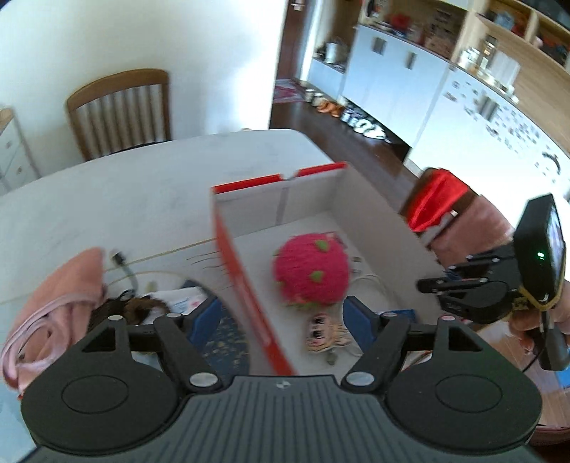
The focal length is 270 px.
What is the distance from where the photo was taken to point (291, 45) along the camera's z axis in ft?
8.027

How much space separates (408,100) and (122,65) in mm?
1940

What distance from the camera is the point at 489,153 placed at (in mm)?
1293

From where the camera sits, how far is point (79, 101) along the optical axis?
70.0cm

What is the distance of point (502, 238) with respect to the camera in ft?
1.542

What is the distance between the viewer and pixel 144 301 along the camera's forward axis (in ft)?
0.934

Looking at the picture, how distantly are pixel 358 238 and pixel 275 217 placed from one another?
0.132 m

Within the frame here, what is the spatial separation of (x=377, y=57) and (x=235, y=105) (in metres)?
1.480

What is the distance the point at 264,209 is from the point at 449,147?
182.9cm

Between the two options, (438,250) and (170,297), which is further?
(438,250)

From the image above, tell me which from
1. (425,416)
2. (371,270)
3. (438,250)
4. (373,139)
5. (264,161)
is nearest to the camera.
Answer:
(425,416)

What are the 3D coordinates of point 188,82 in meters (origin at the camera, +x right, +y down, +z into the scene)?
(-0.410, -0.702, 0.999)

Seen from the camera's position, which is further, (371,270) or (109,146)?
(109,146)

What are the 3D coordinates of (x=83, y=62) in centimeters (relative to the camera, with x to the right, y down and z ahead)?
(-78.2, -70.0, 66.1)

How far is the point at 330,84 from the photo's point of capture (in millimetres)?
2433

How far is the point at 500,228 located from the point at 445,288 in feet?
1.371

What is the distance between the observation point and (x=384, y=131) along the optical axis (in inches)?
84.20

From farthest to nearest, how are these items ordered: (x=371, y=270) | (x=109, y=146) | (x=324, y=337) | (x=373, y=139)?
(x=373, y=139)
(x=109, y=146)
(x=371, y=270)
(x=324, y=337)

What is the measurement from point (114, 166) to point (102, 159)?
0.181ft

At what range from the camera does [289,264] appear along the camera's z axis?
306mm

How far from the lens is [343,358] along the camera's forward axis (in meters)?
0.302

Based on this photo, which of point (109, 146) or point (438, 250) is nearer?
point (438, 250)

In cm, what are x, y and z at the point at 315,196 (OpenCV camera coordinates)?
(5.4, -6.6, 40.7)
